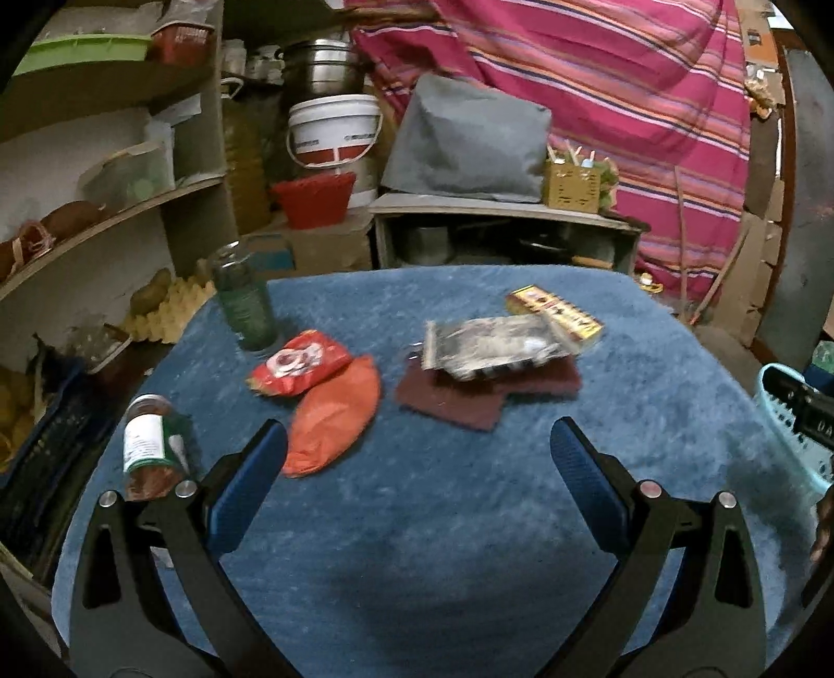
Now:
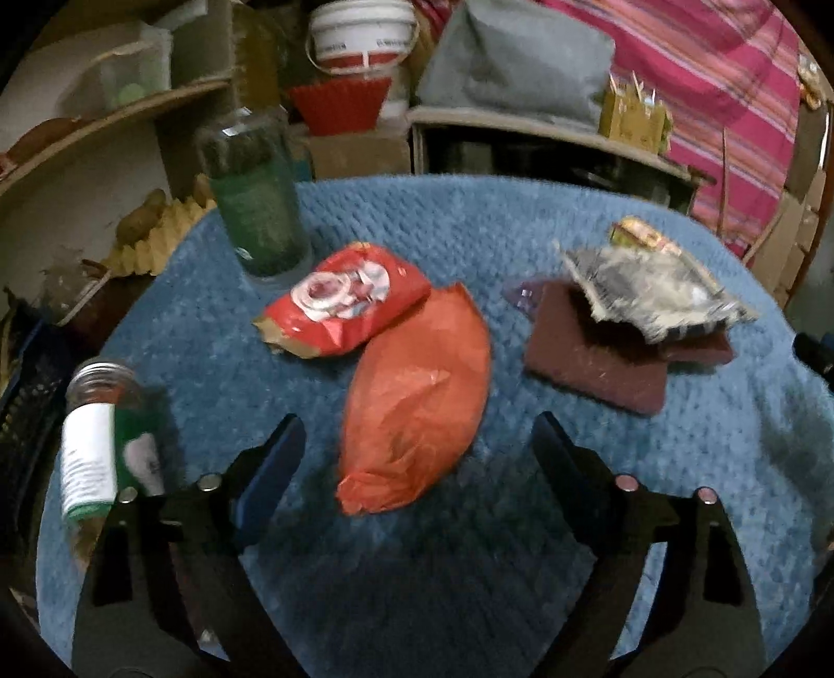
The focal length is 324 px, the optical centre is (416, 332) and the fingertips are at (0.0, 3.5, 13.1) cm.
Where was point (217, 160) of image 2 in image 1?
[219, 279]
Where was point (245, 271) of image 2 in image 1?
[239, 347]
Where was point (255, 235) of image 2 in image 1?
[246, 325]
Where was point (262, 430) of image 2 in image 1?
[247, 437]
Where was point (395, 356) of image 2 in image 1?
[323, 397]
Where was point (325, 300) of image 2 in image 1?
[286, 366]
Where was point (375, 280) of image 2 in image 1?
[315, 354]
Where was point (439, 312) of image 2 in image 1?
[353, 372]
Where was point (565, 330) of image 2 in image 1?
[422, 378]
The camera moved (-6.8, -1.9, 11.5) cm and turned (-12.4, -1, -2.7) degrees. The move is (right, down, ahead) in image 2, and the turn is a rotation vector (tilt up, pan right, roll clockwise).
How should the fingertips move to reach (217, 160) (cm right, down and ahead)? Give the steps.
In image 1: (219, 279)
Lens distortion: too large to triangulate
Depth ≈ 13.8 cm
Right of the camera ≈ -11.3 cm
Down from the camera ≈ -9.8 cm
From the fingertips = (right, down, depth) − fingertips = (-11.3, -9.8, 13.8) − (0.0, 3.5, 13.1) = (-11.3, -13.3, 0.7) cm
Between the fingers? no
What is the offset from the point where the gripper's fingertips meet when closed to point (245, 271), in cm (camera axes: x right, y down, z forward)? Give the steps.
In image 1: (239, 347)
Lens distortion: too large to triangulate
Depth ≈ 21.9 cm
Right of the camera ≈ -13.1 cm
Down from the camera ≈ -4.6 cm
From the fingertips = (right, down, depth) − fingertips = (-13.1, -4.6, 21.9) − (0.0, 3.5, 13.1) = (-13.1, -8.1, 8.8) cm
Between the fingers? no
